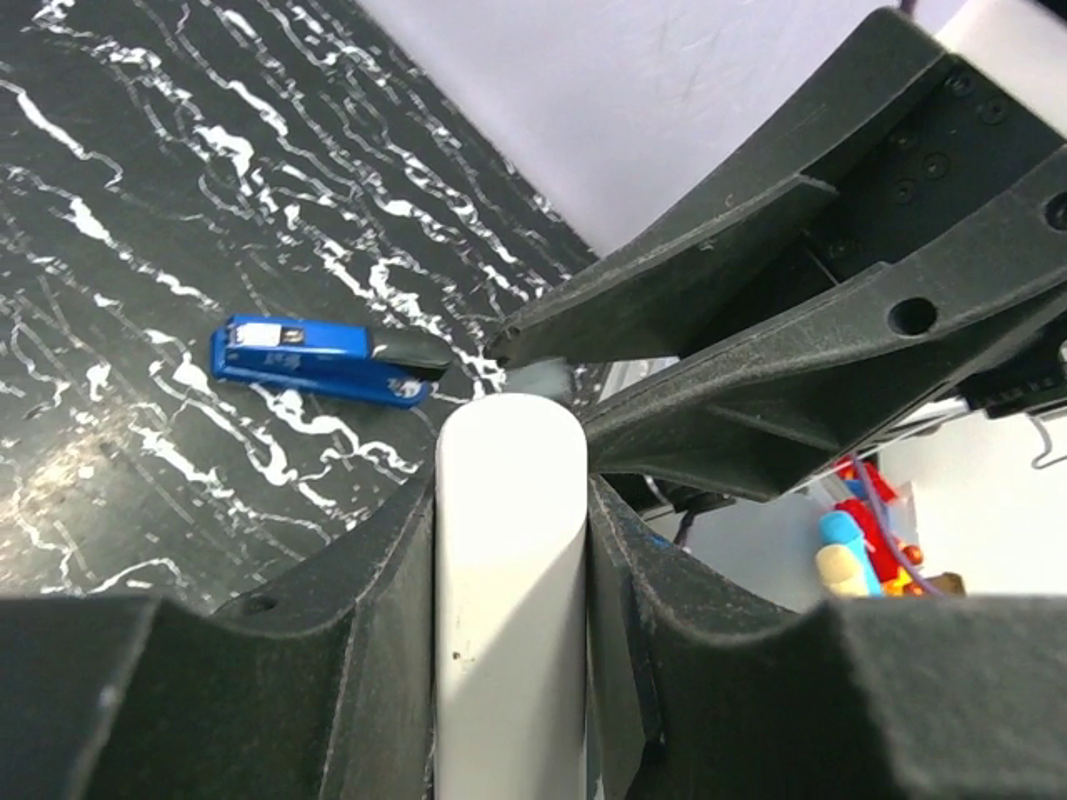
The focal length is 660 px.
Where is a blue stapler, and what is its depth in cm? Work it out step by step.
Pixel: (354, 362)
Edges: (210, 342), (442, 373)
Span in pixels = √((442 - 210)² + (373 - 342)²) = 234 px
Actual span ≈ 14.7 cm
Depth = focal length × actual span / span in pixels = 660 × 14.7 / 234 = 41.5 cm
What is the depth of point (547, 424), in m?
0.121
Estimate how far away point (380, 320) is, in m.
0.502
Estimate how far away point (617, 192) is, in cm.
70.9
